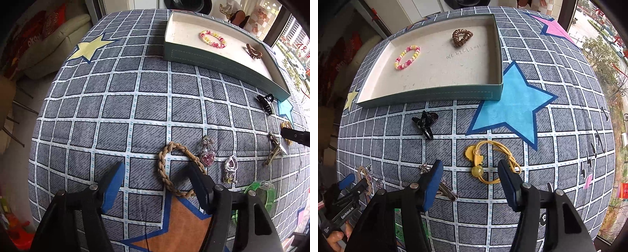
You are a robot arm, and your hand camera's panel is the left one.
Q1. I'm wondering how far the silver heart earring at x=232, y=164 is from the pink heart brooch at x=208, y=158.
A1. They're about 3.4 centimeters apart.

Q2. Now find how far the spot at pixel x=156, y=235 is from the spot at pixel x=155, y=188.
A2. About 6.2 centimeters apart.

Q3. Looking at this photo, what's the depth of the spot at pixel x=63, y=187?
A3. Approximately 11.1 centimeters.

Q4. Please determine whether the silver heart earring at x=232, y=164 is closer to the camera than the spot at pixel x=172, y=80. (yes/no)
A4. yes

Q5. Looking at this photo, what's the depth of the pink heart brooch at x=208, y=158?
A5. About 12.3 centimeters.

